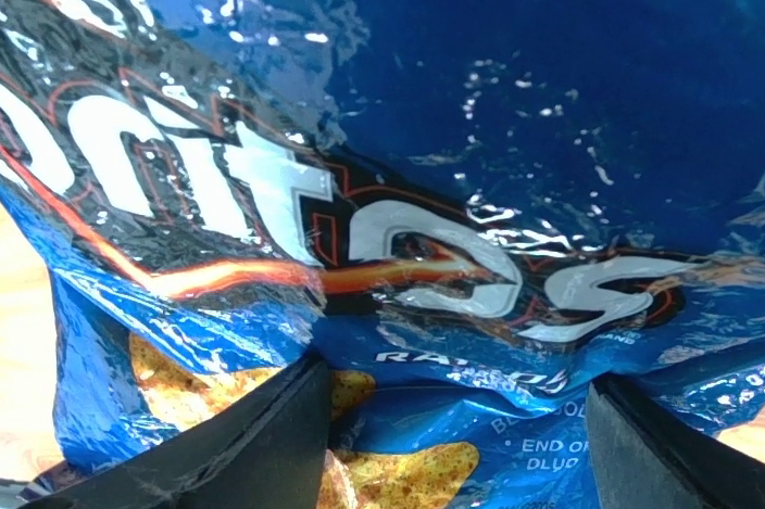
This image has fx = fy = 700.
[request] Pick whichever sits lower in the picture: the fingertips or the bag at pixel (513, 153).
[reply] the fingertips
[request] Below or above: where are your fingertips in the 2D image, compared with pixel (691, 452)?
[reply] above
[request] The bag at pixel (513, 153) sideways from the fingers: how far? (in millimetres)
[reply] 6 mm right
